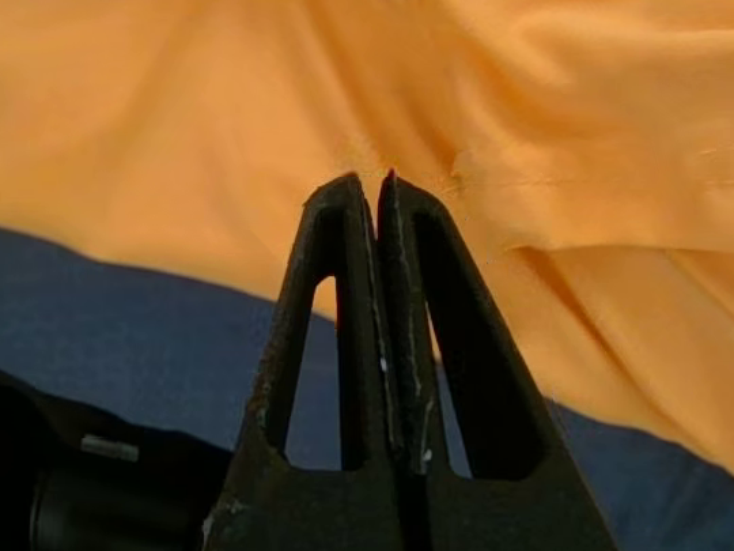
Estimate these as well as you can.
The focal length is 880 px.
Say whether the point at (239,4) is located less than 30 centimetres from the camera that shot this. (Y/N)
Y

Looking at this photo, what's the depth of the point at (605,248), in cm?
around 17.2 centimetres

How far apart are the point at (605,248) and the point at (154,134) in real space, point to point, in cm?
around 9.6 centimetres

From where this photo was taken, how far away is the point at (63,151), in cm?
around 19.2 centimetres

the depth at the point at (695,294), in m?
around 0.171 metres

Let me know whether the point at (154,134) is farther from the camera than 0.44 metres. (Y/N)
N

